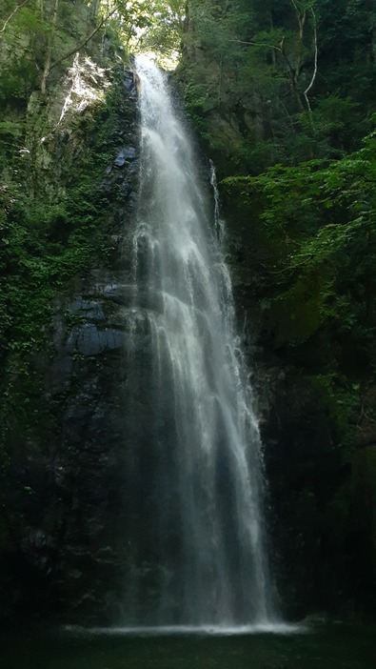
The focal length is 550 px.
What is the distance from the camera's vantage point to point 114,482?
8.87m

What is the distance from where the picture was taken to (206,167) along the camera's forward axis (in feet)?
48.6

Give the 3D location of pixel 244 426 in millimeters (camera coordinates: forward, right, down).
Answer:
(9969, 1012, 1655)

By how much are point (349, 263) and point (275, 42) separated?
26.2 ft

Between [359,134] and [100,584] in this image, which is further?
[359,134]

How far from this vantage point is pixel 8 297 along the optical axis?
33.0ft

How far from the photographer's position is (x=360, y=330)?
37.6 ft

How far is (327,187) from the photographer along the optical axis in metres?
7.89

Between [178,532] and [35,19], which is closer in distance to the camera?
[178,532]

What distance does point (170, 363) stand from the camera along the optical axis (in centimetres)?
1005

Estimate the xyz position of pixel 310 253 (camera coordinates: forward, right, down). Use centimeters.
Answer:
(870, 193, -126)

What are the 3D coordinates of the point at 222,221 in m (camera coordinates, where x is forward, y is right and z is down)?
(13.39, 0.83, -2.73)

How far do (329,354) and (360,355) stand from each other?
26.1 inches

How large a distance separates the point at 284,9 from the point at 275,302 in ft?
38.9

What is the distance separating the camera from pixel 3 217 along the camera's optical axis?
10.8 m

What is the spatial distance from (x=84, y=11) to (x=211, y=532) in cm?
1548

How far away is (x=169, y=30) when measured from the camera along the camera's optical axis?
79.9ft

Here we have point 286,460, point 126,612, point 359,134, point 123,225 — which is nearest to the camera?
point 126,612

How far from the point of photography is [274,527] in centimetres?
921

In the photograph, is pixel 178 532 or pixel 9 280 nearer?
pixel 178 532

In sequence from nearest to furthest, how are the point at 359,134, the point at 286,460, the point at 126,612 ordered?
1. the point at 126,612
2. the point at 286,460
3. the point at 359,134

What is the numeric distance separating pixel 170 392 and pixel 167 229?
4372 millimetres

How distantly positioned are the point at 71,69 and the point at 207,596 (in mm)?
13091
